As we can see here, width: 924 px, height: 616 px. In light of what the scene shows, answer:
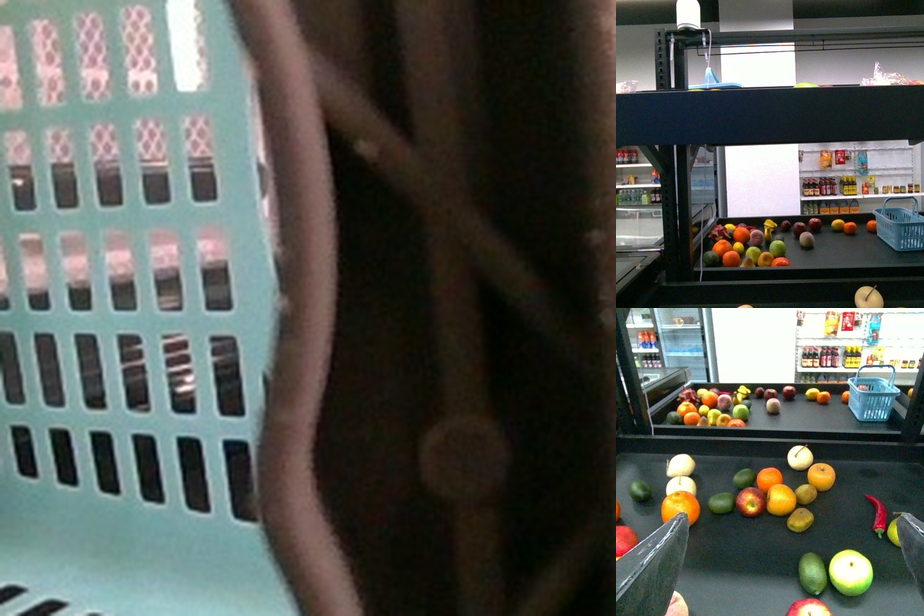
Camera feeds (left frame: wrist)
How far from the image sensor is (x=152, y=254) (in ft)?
0.947

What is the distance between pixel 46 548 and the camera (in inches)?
12.84

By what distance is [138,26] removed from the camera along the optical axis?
0.897ft

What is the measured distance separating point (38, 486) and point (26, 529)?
1.4 cm

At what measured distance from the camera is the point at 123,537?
313 millimetres

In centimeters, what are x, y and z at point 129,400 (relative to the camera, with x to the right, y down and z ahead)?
(-4.6, 2.4, 30.4)

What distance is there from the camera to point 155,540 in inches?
12.11

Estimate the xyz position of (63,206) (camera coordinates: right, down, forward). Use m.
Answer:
(-0.063, -0.026, 0.300)

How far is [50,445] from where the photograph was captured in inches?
12.70

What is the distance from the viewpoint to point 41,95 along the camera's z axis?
29.4 cm

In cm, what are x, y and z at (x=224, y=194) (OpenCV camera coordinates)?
(-1.9, -2.6, 27.1)

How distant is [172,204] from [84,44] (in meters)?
0.045

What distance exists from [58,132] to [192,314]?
0.191ft

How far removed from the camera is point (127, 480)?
31.0cm

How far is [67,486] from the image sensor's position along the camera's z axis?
0.322 metres
